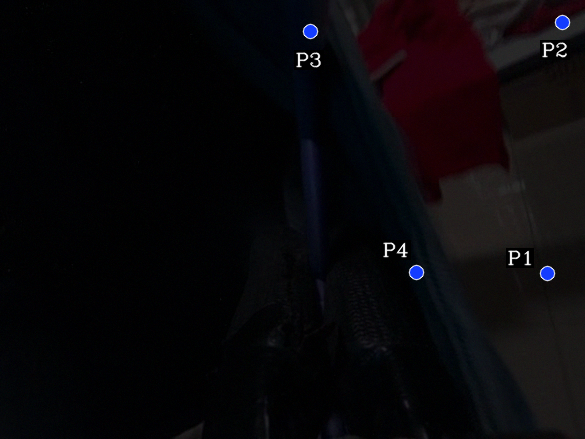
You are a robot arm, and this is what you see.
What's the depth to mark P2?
The depth is 0.493 meters.

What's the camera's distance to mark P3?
0.072 meters, roughly.

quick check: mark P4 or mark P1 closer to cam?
It's mark P4.

